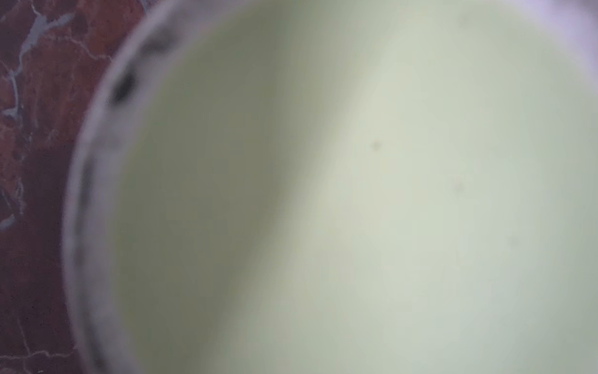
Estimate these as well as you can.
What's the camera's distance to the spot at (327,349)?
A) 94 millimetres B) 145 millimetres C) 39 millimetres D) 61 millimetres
D) 61 millimetres

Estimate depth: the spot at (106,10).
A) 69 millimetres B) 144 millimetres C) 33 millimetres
B) 144 millimetres

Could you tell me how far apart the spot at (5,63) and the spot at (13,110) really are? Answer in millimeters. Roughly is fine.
20 millimetres

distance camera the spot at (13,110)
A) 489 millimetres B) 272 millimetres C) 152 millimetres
C) 152 millimetres

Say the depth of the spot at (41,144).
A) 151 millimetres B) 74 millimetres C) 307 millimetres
A) 151 millimetres

